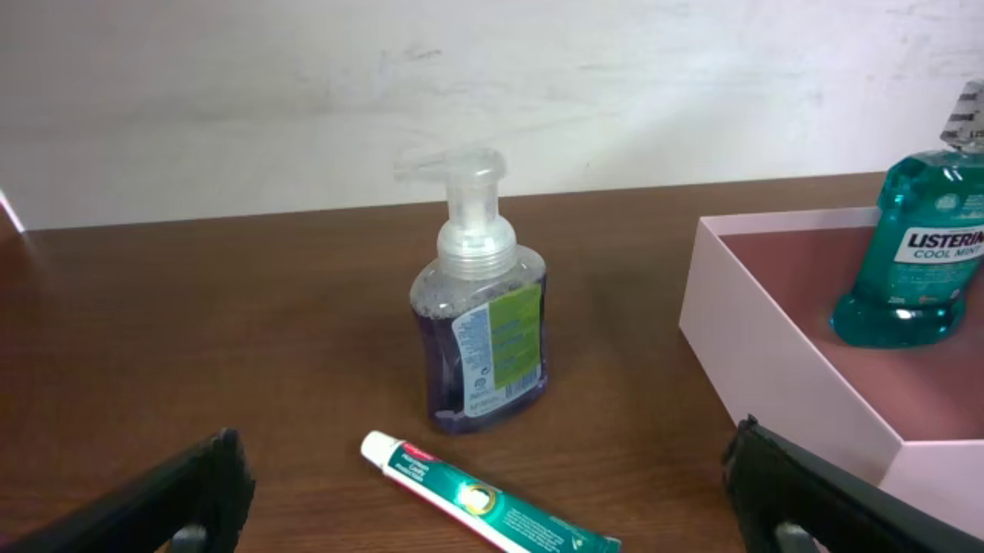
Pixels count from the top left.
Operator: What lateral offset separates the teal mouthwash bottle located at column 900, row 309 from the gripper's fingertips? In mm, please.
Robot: Lining my fingers up with the teal mouthwash bottle located at column 900, row 309 takes a sideways move of 271 millimeters right.
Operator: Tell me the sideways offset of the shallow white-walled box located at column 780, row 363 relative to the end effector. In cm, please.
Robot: Measured left/right from the fingertips, the shallow white-walled box located at column 780, row 363 sits 14.3 centimeters right.
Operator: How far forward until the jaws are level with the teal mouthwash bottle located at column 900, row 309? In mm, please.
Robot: The fingertips would draw even with the teal mouthwash bottle located at column 900, row 309 after a forward move of 216 millimeters.
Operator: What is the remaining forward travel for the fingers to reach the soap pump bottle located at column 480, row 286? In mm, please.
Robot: Looking down the gripper's axis, the fingertips are behind the soap pump bottle located at column 480, row 286 by 157 millimeters.
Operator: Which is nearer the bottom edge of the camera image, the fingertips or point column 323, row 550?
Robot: Point column 323, row 550 is nearer the bottom of the camera image than the fingertips.
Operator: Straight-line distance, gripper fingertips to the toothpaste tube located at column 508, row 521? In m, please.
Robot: The distance from the fingertips to the toothpaste tube located at column 508, row 521 is 0.169 meters.
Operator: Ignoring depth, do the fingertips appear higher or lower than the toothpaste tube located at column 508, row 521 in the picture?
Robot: The fingertips are higher in the picture.
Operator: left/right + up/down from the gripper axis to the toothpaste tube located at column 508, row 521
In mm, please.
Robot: The sideways and vertical offset from the gripper's axis to the toothpaste tube located at column 508, row 521 is 8 millimeters right and 140 millimeters down.
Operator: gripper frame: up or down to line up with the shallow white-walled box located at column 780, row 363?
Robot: In gripper coordinates, pointing straight at the shallow white-walled box located at column 780, row 363 requires the gripper to move down.
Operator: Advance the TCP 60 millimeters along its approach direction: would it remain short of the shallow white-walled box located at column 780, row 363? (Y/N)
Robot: Y
